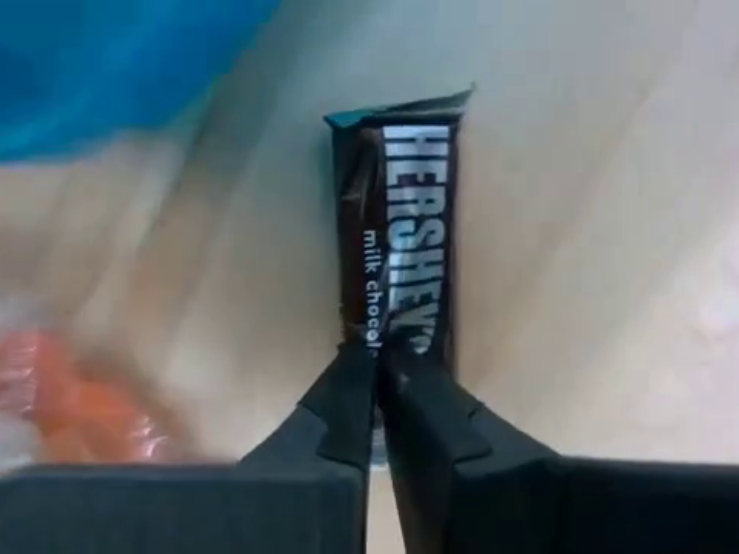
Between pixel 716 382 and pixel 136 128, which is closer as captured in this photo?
pixel 136 128

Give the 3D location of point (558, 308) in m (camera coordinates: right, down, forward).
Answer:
(0.047, 0.008, 0.129)

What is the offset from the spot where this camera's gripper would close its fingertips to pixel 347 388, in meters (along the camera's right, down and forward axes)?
(-0.005, -0.002, -0.030)

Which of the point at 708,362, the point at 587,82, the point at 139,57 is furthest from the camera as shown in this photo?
the point at 708,362

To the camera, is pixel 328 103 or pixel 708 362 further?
pixel 708 362

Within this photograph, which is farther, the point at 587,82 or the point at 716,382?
the point at 716,382

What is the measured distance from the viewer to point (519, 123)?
0.382ft

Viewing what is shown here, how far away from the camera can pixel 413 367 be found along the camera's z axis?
0.298 ft

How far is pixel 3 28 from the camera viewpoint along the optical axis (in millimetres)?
88

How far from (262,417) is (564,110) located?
101mm

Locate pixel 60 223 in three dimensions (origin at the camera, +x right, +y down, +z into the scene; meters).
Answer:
(-0.064, -0.011, 0.099)

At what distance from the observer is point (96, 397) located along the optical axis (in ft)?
0.350

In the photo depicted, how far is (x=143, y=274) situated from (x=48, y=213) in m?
0.023

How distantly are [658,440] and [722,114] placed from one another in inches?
3.44

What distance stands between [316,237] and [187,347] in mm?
38

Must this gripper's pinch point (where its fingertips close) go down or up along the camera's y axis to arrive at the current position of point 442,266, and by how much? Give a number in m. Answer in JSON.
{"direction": "up", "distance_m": 0.022}

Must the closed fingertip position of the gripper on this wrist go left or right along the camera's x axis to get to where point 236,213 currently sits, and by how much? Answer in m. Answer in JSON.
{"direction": "left", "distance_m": 0.031}

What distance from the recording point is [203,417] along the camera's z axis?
114mm

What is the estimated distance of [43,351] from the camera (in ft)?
0.337

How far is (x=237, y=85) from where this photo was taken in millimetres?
102

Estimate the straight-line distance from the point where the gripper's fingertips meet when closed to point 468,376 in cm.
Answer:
2.9

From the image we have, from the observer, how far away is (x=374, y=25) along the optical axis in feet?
0.345

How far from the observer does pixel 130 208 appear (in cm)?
10.1

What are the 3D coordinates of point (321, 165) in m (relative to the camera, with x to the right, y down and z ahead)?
(-0.011, -0.024, 0.109)

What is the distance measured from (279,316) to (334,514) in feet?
0.265

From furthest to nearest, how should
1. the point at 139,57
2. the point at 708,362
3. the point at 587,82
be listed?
the point at 708,362
the point at 587,82
the point at 139,57

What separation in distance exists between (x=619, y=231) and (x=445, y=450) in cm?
8.9
